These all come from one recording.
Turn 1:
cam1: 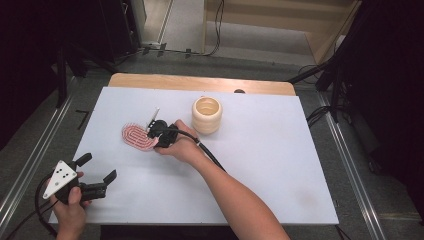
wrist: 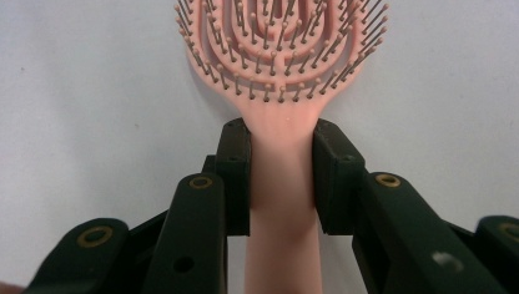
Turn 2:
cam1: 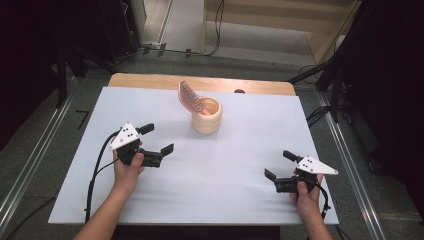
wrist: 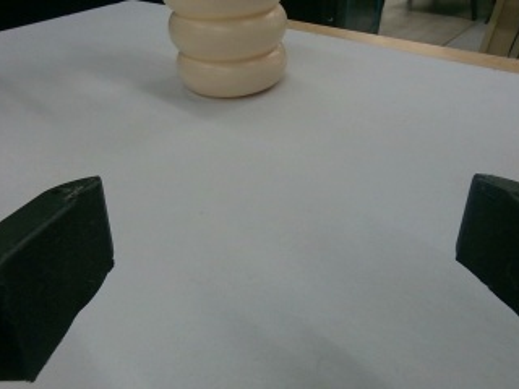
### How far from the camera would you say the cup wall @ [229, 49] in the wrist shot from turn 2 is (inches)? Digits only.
11.0

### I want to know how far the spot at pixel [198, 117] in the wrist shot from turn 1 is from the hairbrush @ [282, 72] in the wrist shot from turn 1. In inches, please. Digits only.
1.6

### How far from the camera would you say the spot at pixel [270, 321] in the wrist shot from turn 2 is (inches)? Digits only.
5.8

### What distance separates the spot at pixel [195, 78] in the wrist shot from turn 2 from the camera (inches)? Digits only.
12.0

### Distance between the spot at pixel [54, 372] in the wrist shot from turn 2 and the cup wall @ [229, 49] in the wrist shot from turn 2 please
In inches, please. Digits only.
9.4

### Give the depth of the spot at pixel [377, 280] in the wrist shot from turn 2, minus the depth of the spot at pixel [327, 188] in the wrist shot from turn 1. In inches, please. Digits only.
3.3

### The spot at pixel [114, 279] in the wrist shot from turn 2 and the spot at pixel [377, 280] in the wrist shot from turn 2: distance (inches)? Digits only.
4.9

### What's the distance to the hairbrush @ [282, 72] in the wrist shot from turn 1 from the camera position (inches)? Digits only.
3.6

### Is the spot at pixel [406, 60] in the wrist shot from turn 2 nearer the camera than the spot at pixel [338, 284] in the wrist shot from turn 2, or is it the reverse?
spot at pixel [338, 284] in the wrist shot from turn 2

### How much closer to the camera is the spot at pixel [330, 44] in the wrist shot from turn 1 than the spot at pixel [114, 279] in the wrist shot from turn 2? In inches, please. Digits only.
3.0

